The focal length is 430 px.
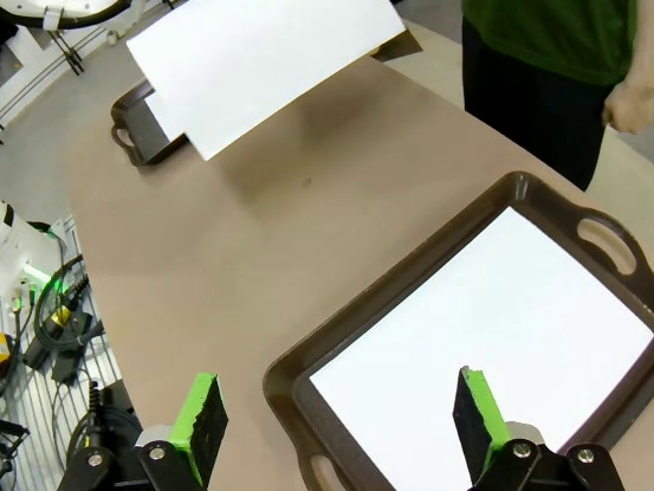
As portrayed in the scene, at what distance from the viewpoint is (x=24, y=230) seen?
760 mm

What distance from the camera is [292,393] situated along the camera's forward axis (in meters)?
0.42

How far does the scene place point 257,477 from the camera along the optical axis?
396 mm

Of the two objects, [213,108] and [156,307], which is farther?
[156,307]

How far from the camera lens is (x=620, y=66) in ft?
1.71

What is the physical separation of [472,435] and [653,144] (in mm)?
1871

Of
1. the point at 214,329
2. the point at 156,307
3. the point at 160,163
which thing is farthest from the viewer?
the point at 160,163

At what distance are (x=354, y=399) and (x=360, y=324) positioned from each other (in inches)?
3.10

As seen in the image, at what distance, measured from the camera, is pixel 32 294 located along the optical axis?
786 mm

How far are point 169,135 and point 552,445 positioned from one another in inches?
29.47

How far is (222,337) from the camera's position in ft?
1.62

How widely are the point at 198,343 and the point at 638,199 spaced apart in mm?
1551

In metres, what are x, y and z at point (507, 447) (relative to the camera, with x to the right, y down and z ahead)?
(0.043, 0.048, 0.088)

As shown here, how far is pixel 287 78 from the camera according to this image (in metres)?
0.47

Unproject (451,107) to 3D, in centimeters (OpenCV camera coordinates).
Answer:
(18.0, -20.2, 58.3)

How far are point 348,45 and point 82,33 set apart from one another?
4417 millimetres

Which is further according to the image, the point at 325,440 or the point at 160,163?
the point at 160,163

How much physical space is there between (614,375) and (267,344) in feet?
1.22

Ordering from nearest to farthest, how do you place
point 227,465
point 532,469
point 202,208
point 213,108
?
point 532,469 < point 227,465 < point 213,108 < point 202,208

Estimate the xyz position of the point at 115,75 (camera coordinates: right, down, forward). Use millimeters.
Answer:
(-1813, -1457, 3149)

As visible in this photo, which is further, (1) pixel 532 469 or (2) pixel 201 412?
(2) pixel 201 412

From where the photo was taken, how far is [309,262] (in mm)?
513

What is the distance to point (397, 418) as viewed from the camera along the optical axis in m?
0.38
